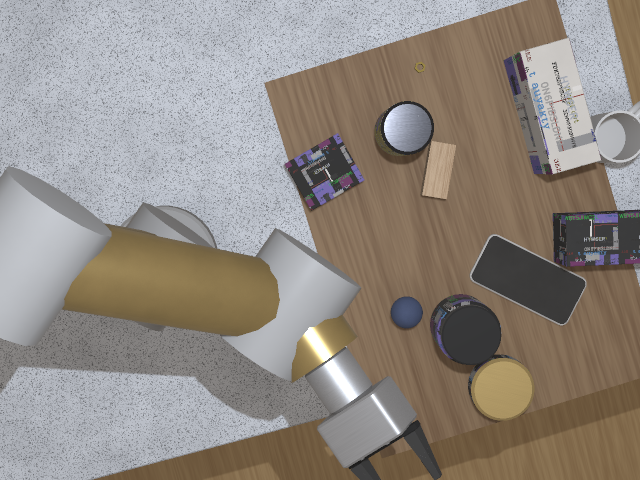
- depth from camera for the box @ (x=552, y=108)
- ~1.29 meters
- Say how far the point at (x=209, y=336) is from the box @ (x=552, y=108).
- ~0.54 meters
- Does the ball @ (x=406, y=312) sit beyond the 0.6 meters mark from the camera? Return a boolean.
- true
- Measure the straight-line distance from the ball @ (x=406, y=312) to the jar @ (x=465, y=329).
- ~0.09 meters
- How far into the scene is the can @ (x=501, y=387), counting from the camera?
- ~1.38 meters
- Find the depth of the point at (x=87, y=318).
- ~1.40 meters
- Estimate depth: the jar @ (x=465, y=329).
- ~1.31 meters
- From the camera's point of view, is the point at (x=209, y=336) or the point at (x=619, y=18) farther away?
- the point at (x=619, y=18)
